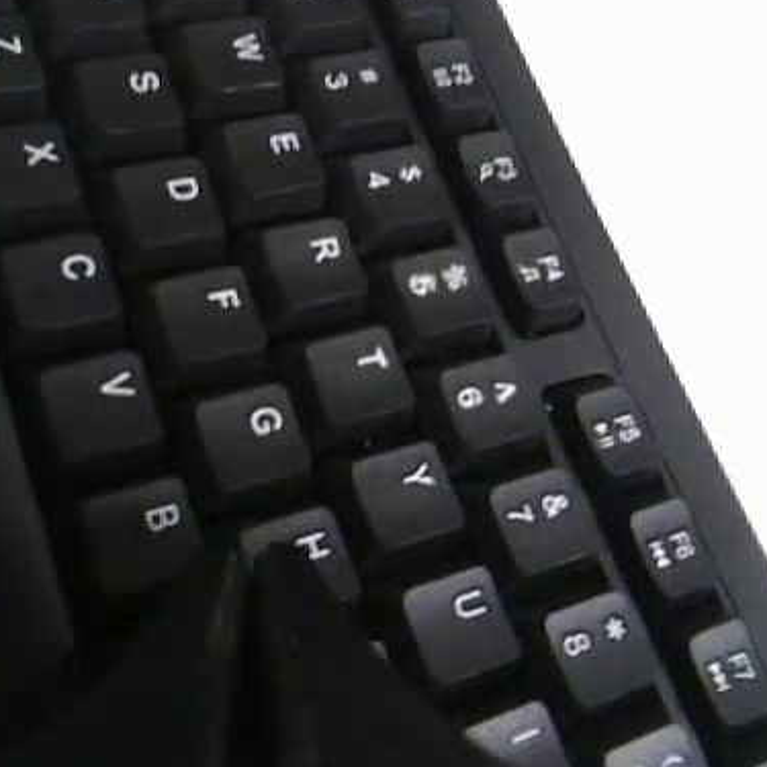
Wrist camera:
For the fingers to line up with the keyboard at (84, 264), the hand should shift two centimetres left.
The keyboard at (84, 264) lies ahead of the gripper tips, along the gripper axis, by four centimetres.
